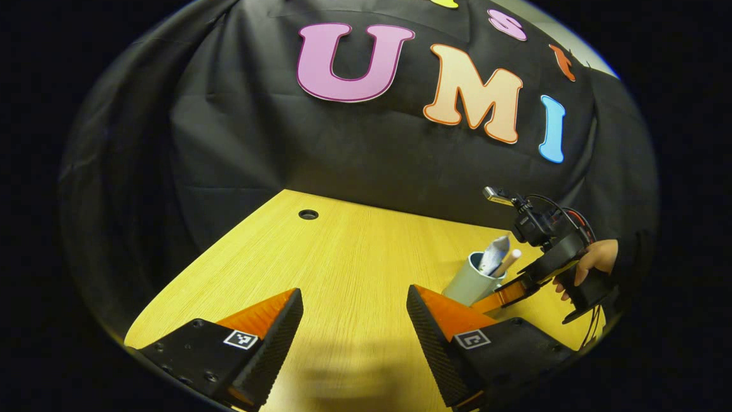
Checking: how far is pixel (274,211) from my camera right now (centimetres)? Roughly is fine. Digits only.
48
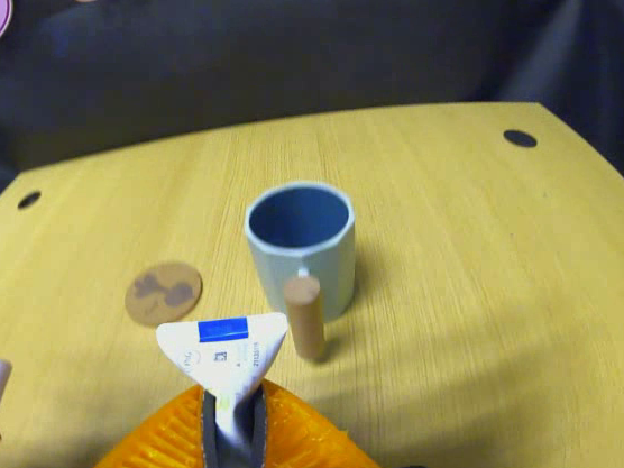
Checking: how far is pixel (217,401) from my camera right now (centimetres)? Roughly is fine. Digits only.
11
